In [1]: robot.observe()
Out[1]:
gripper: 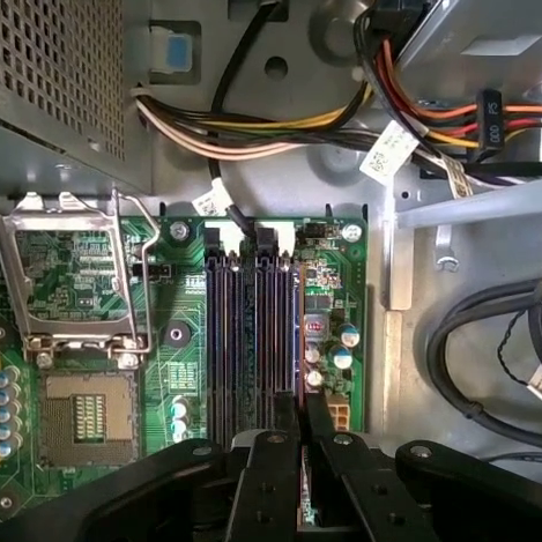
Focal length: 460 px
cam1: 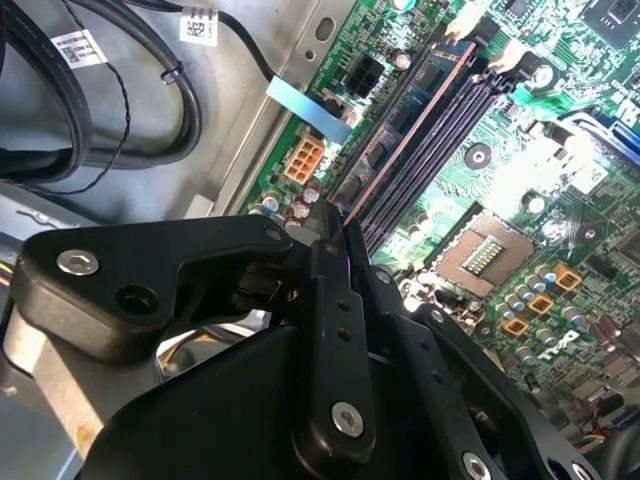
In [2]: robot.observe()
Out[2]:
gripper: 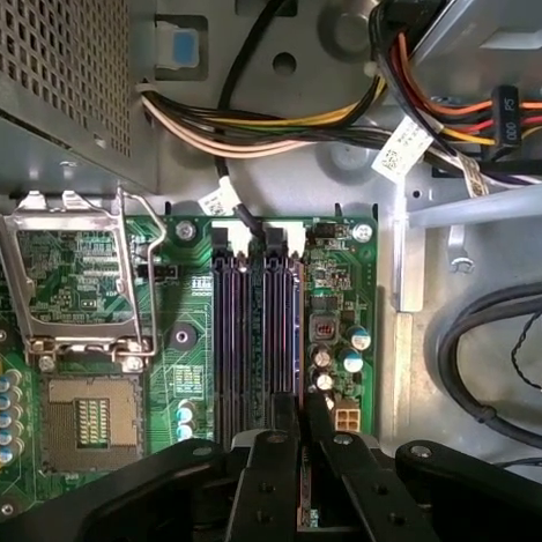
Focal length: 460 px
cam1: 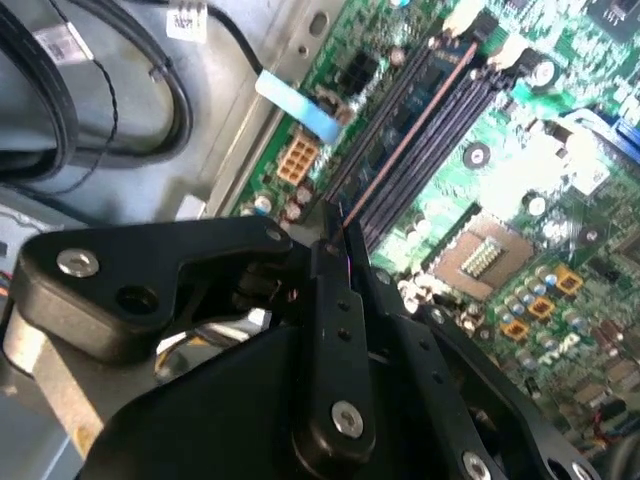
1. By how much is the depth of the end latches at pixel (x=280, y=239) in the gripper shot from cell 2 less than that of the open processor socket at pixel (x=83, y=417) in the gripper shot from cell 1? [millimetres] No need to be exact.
28 millimeters.
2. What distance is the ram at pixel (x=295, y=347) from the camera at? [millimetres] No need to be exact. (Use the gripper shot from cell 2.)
Approx. 177 millimeters.
